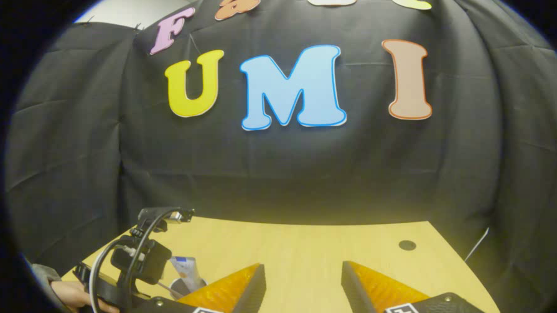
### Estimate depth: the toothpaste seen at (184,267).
26.1 cm

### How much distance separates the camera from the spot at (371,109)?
54.5 cm

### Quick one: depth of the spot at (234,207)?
77.1 cm

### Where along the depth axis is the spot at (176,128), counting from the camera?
82.4 cm

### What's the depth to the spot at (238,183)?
75.3 cm

